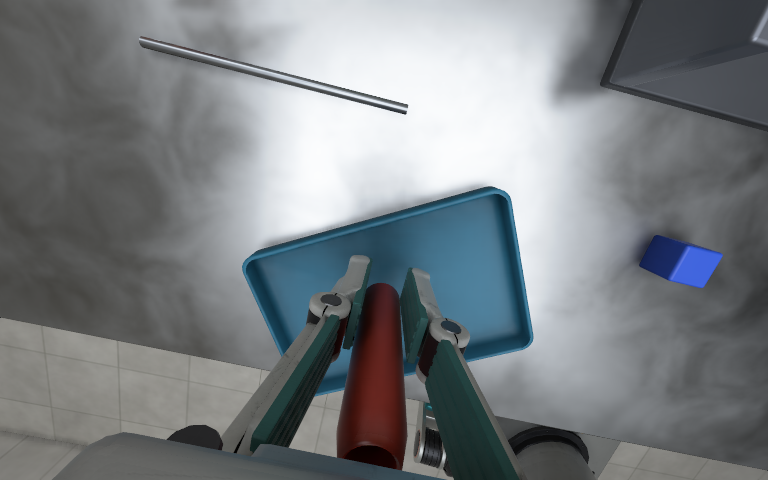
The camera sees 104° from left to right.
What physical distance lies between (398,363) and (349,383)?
22mm

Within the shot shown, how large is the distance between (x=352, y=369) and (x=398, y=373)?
0.018m

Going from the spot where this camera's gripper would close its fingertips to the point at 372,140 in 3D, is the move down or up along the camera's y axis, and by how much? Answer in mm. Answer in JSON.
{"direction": "up", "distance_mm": 94}

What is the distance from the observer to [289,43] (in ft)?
0.583

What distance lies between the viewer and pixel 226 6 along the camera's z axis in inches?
6.80

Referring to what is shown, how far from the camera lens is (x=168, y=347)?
242 mm

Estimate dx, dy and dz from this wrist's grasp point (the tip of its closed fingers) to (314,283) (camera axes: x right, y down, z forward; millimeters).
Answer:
(-52, 2, 51)

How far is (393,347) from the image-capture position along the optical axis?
0.430 ft

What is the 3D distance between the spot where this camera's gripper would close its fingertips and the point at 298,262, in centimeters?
7.9

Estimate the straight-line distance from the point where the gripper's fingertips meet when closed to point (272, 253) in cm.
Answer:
8.1

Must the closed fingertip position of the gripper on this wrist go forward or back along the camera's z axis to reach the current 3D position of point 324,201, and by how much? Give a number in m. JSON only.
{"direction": "forward", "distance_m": 0.036}

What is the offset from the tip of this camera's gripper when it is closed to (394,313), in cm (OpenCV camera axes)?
(0.5, 0.9, -1.0)

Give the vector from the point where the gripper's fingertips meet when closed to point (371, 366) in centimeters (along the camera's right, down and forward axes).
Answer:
(-0.6, 1.9, -5.4)

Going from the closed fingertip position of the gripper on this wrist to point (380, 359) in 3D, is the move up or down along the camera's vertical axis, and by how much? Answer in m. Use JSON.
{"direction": "down", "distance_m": 0.018}

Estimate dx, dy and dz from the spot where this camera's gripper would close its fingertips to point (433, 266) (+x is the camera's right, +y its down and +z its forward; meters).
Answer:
(0.034, -0.011, 0.046)

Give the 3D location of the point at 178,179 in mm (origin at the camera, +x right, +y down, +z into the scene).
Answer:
(-139, -41, 202)

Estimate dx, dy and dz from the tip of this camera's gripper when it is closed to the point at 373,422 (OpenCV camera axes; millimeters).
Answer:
(-4, 27, -77)

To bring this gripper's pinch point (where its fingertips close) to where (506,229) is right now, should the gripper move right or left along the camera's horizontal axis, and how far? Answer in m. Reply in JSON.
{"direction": "right", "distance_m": 0.080}

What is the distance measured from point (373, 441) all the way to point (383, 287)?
0.099 metres

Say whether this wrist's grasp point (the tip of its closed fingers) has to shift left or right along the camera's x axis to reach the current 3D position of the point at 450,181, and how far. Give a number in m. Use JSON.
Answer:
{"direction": "right", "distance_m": 0.043}
